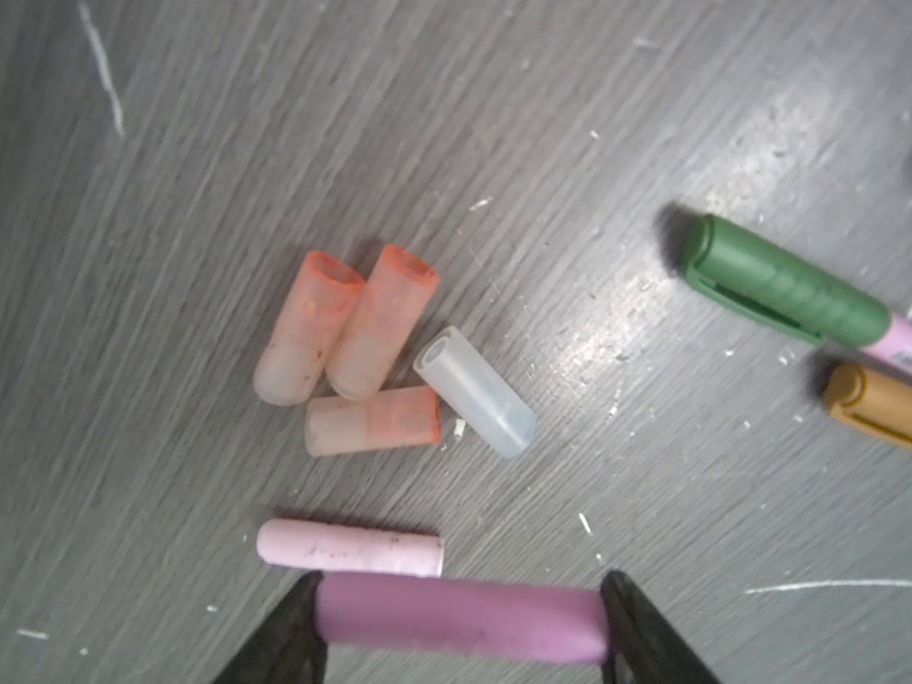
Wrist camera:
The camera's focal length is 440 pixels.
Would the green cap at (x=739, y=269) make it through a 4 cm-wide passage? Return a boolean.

True

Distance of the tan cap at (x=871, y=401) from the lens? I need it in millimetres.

It's about 123 mm away.

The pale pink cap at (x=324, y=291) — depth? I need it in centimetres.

Approximately 10.3 cm.

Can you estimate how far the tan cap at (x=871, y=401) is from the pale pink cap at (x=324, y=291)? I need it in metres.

approx 0.150 m

